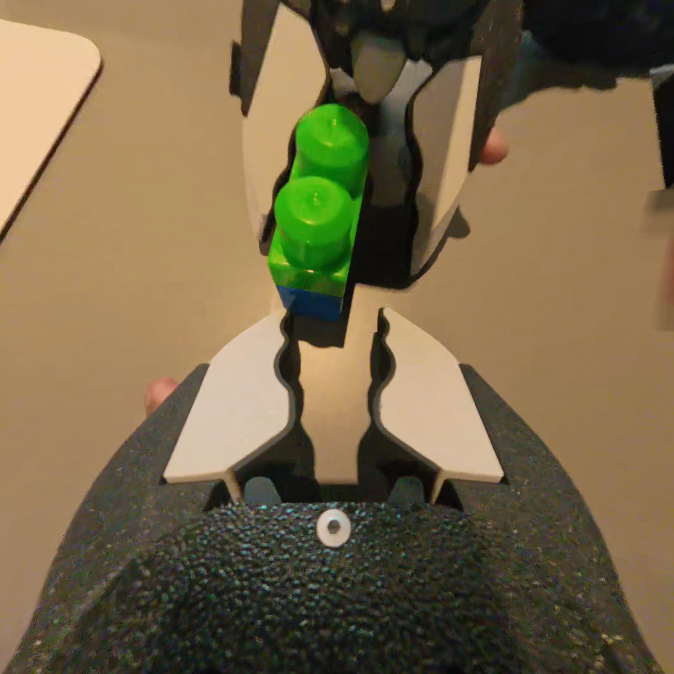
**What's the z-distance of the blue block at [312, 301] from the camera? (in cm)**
Around 13.4 cm

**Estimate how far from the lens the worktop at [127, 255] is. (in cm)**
Around 16.8 cm

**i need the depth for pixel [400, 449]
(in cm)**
Around 6.7 cm

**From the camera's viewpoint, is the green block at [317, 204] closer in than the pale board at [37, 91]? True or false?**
True

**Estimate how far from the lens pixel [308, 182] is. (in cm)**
Around 9.4 cm

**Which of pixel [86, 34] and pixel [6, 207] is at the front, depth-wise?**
Pixel [6, 207]

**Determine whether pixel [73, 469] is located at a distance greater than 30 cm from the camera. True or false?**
False

